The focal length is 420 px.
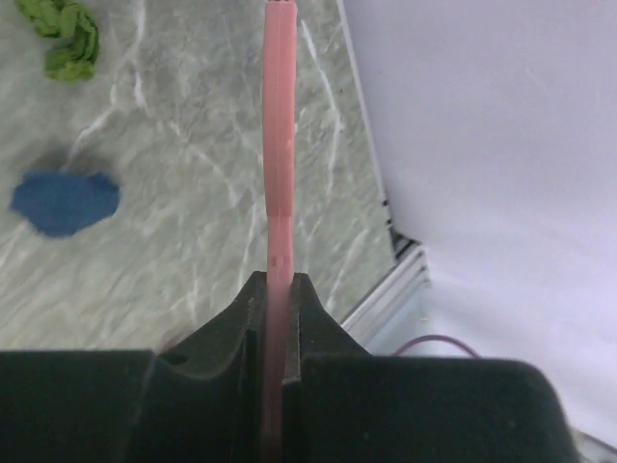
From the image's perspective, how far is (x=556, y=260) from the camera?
386 mm

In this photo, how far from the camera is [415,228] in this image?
0.509 m

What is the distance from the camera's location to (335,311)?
0.477m

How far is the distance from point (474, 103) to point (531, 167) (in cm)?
6.9

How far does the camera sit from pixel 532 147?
12.96 inches

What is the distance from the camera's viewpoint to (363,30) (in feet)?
1.212

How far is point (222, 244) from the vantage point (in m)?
0.338

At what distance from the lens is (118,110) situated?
25.1 centimetres

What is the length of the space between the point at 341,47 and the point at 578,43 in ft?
0.567

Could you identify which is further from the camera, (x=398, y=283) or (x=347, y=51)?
(x=398, y=283)

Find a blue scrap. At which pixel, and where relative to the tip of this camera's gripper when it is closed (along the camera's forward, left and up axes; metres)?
(65, 203), offset (0.075, 0.123, 0.034)

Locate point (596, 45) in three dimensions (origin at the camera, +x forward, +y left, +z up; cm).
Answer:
(25.8, -17.6, 11.3)

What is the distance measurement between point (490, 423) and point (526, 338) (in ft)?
1.743

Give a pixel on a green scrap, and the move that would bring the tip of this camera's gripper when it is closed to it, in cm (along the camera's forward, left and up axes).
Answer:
(65,34), offset (5.5, 11.2, 11.7)

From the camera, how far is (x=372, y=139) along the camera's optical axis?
0.458m

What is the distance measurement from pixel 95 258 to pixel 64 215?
0.052m

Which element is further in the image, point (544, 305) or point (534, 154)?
point (544, 305)

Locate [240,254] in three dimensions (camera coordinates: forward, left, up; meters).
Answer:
(0.354, 0.058, -0.019)

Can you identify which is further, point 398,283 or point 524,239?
point 398,283
